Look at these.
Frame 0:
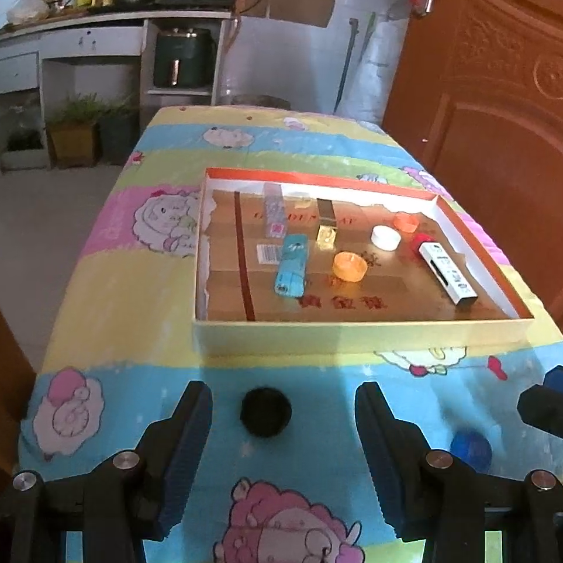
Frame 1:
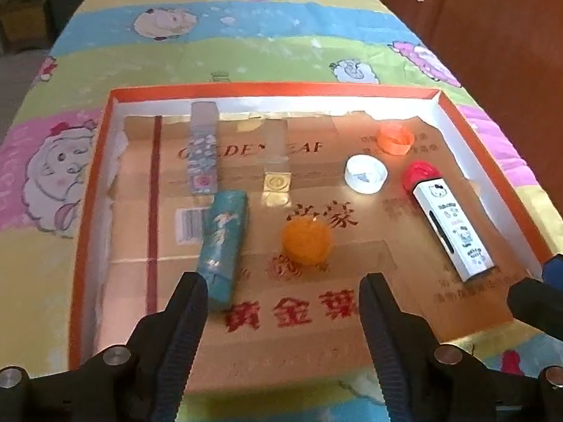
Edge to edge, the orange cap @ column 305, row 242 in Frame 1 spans 1.2 in.
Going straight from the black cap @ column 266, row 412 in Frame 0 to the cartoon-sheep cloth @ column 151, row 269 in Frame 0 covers 6.3 in.
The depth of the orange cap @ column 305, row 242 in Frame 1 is 8.9 in.
